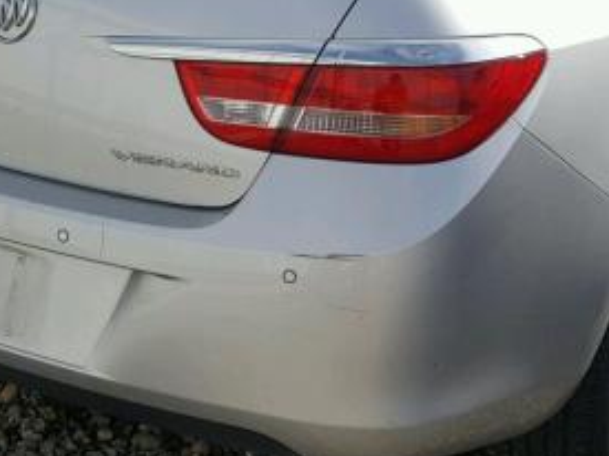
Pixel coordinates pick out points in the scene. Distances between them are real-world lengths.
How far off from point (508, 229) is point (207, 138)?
0.51 meters

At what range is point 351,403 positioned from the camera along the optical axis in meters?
2.22

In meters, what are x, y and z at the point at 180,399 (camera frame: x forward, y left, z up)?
(2.29, 0.20, -0.28)

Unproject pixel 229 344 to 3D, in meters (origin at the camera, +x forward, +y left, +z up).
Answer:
(2.21, 0.12, -0.18)

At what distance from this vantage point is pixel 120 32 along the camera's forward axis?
222 centimetres

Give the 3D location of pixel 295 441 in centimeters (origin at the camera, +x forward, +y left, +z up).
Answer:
(229, 1, -35)

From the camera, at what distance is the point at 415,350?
2199 millimetres

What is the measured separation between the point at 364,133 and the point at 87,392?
0.67m

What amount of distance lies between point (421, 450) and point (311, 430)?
0.67 ft

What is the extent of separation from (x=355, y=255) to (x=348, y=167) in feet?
0.46

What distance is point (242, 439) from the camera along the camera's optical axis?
233cm

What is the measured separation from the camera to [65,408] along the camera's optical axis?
3182mm

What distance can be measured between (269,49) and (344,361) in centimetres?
51

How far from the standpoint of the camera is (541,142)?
7.48 ft

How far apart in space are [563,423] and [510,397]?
367 mm

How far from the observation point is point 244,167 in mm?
2178

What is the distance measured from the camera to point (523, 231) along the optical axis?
2.28 m

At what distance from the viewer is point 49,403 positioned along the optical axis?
321cm
